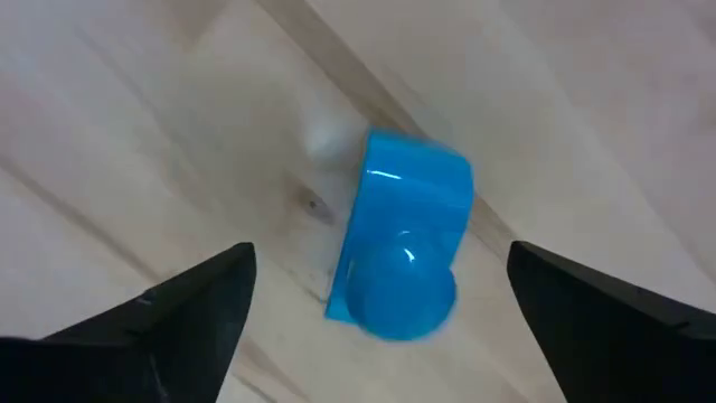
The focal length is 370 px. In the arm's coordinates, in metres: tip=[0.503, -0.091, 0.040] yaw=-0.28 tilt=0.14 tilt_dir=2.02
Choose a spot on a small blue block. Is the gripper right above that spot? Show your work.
Small blue block: pixel (403, 252)
Going straight down, the gripper lands at: (391, 260)
Error right in the image ≈ 0.003 m
Error up in the image ≈ 0.009 m
Image right, in the arm's axes = (cos(yaw), sin(yaw)) = (cos(-0.28), sin(-0.28)) = (0.961, -0.276)
Image up, in the arm's axes = (-sin(yaw), cos(yaw)) = (0.276, 0.961)
Move = error right · image right + error up · image up = 0.003 · (0.961, -0.276) + 0.009 · (0.276, 0.961) = (0.005, 0.008) m
New position = tip + move = (0.503, -0.091) + (0.005, 0.008) = (0.508, -0.083) m
Length of the move = √(0.005² + 0.008²) = 0.009 m
Lined up (within 0.02 m)? 0.009 < 0.02, so yes
